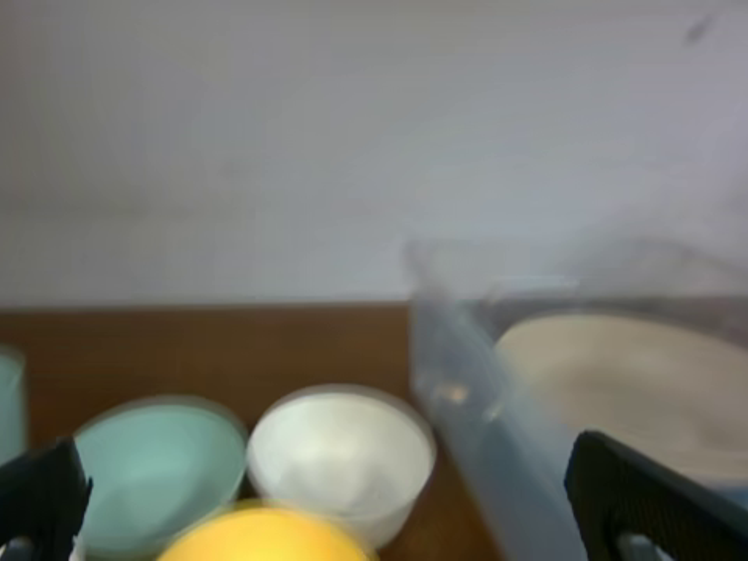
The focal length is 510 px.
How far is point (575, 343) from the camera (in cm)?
45.9
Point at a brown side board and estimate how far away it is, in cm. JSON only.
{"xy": [234, 356], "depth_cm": 53.0}
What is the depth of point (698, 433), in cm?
38.0
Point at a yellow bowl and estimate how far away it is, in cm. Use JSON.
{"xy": [256, 535], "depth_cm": 27.9}
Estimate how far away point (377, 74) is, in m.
0.56
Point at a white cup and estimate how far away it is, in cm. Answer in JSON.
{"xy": [342, 443], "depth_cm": 39.0}
